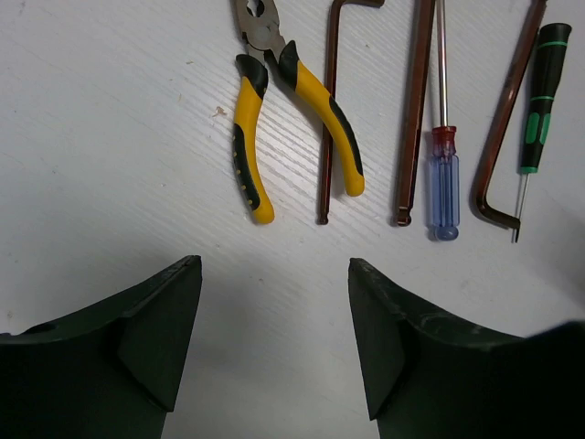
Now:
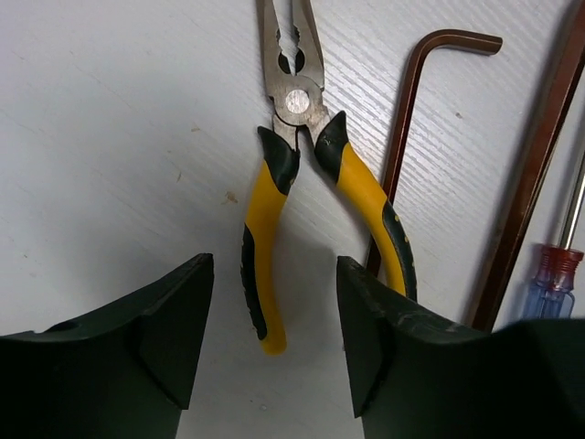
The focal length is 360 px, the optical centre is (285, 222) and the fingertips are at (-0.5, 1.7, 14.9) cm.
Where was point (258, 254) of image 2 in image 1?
[247, 143]
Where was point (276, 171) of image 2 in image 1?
[253, 82]
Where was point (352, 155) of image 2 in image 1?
[303, 68]
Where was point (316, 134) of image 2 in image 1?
[278, 54]
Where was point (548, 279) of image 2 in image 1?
[440, 150]
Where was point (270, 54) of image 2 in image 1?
[240, 4]
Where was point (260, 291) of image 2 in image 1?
[251, 170]
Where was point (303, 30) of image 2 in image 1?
out of view
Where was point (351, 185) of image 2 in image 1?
[306, 85]
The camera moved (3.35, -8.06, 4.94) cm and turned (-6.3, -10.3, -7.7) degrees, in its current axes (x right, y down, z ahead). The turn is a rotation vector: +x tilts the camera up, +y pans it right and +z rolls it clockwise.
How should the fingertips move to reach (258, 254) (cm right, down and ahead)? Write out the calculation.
In image 1: (247, 143)
Lens distortion: small
Corrected for the turn = (247, 143) rotated by (6.3, 10.3, 7.7) degrees = (326, 100)
Disparity in y = 100 - 254 = -154 px
Pixels from centre = 100 - 222 = -122 px
Depth = (focal length * move down - pixels from centre * move ahead) / disparity = (360 * (-8.06) - (-122) * 4.94) / (-154) = (-2901.6 - (-602.68)) / (-154) = -2298.92 / (-154) = 14.9 cm
Right of the camera = (x - centre x) * depth / focal length = (258 - 285) * 14.9 / 360 = -1.1 cm
Down from the camera = (y - centre y) * depth / focal length = (254 - 222) * 14.9 / 360 = 1.3 cm
From the fingertips = (right, down, depth) - fingertips = (-1.1, 1.3, 14.9) - (-0.5, 1.7, 14.9) = (-0.6, -0.4, 0.0) cm
Is that point where the fingertips would close? yes
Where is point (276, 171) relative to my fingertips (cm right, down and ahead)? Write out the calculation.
In image 1: (253, 82)
Lens distortion: small
Corrected for the turn = (253, 82) rotated by (6.3, 10.3, 7.7) degrees = (341, 35)
Disparity in y = 35 - 171 = -136 px
Pixels from centre = 35 - 222 = -187 px
Depth = (focal length * move down - pixels from centre * move ahead) / disparity = (360 * (-8.06) - (-187) * 4.94) / (-136) = (-2901.6 - (-923.78)) / (-136) = -1977.82 / (-136) = 14.5 cm
Right of the camera = (x - centre x) * depth / focal length = (276 - 285) * 14.5 / 360 = -0.4 cm
Down from the camera = (y - centre y) * depth / focal length = (171 - 222) * 14.5 / 360 = -2.1 cm
From the fingertips = (right, down, depth) - fingertips = (-0.4, -2.1, 14.5) - (-0.5, 1.7, 14.9) = (0.1, -3.8, -0.4) cm
Is that point where the fingertips would close? no
